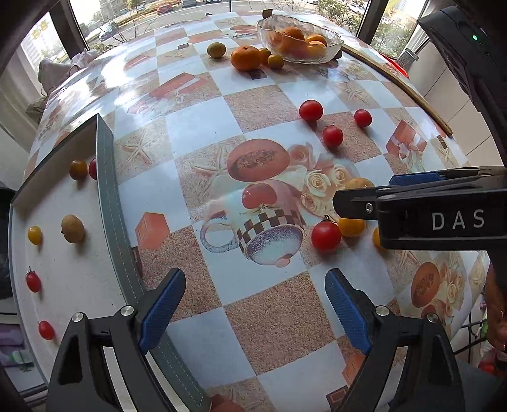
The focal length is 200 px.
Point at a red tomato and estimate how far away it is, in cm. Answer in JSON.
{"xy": [325, 235], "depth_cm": 12.6}
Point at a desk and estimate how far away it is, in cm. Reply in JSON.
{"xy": [196, 127], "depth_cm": 16.8}
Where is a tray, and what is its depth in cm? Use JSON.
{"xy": [108, 196], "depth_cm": 12.0}
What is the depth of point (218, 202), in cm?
14.7
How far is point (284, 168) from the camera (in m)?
0.158
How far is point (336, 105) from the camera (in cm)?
18.6
